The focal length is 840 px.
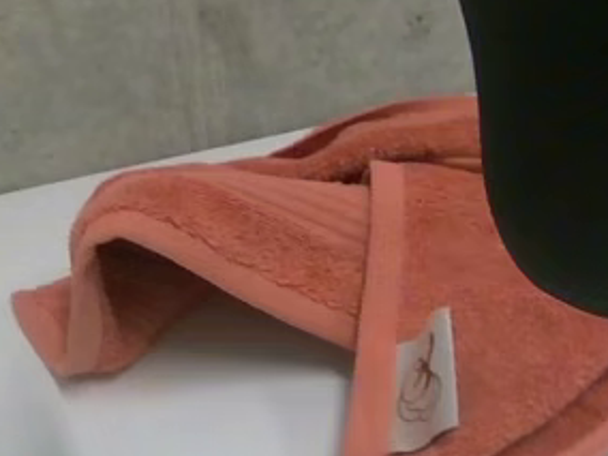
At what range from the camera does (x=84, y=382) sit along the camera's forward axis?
40.6 centimetres

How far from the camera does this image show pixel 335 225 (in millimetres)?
371

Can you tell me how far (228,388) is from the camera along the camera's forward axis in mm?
394

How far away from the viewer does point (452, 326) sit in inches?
13.81

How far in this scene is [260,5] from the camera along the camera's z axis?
0.696 meters

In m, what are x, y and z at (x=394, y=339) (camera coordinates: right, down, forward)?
(0.034, 0.042, 0.346)

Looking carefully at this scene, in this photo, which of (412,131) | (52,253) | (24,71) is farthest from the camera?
(24,71)

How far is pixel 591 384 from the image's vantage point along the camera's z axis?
0.348 meters

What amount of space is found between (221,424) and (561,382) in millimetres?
135

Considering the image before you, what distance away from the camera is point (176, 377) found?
403 mm

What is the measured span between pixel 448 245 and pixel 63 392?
0.623 ft

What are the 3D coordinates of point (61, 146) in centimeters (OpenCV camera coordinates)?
(-19.9, -6.6, 66.9)

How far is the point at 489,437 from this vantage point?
0.320 metres

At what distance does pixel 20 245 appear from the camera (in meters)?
0.564

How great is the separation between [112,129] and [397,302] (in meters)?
0.395

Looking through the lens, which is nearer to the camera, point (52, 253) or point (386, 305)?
point (386, 305)

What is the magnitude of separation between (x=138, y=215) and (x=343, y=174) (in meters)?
0.106

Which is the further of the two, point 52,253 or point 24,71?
point 24,71

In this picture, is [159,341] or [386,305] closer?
[386,305]

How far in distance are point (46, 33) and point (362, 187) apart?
0.357m

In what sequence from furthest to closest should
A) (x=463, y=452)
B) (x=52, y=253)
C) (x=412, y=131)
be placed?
1. (x=52, y=253)
2. (x=412, y=131)
3. (x=463, y=452)

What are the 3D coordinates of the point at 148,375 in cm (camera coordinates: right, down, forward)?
(-7.5, 7.0, 40.7)

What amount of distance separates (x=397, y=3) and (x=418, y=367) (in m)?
0.480
